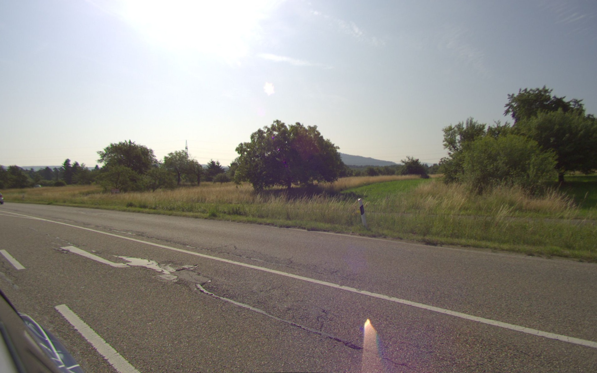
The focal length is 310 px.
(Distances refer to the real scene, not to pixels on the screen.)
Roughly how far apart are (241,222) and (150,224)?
374cm

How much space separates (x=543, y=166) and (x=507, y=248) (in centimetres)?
1427

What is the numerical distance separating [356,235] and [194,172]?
58469 millimetres

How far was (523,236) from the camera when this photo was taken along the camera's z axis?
8.26m

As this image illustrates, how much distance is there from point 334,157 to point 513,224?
21.8 m

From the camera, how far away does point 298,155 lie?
99.9 feet

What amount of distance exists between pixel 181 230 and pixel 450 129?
25.5 metres

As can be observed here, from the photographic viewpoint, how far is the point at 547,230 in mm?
7711

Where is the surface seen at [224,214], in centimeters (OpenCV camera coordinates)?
(-352, 144, 1584)

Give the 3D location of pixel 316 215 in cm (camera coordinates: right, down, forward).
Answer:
(91, 118, 1257)

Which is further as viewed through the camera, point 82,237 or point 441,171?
point 441,171

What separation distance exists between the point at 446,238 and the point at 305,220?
212 inches

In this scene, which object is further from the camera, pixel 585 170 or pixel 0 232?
pixel 585 170

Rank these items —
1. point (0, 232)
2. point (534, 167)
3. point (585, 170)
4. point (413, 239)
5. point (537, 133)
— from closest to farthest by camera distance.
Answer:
1. point (413, 239)
2. point (0, 232)
3. point (534, 167)
4. point (585, 170)
5. point (537, 133)

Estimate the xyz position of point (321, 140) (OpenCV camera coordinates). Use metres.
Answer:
(2.62, -4.24, 29.91)

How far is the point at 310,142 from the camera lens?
29047 mm

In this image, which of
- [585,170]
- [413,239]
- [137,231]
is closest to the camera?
[413,239]

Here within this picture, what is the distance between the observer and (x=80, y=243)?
339 inches

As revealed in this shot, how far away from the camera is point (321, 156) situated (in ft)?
99.5

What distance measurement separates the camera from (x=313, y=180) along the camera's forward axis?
97.1 ft

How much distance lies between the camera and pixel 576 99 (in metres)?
36.7

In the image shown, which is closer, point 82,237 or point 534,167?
point 82,237

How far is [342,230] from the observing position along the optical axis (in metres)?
9.22
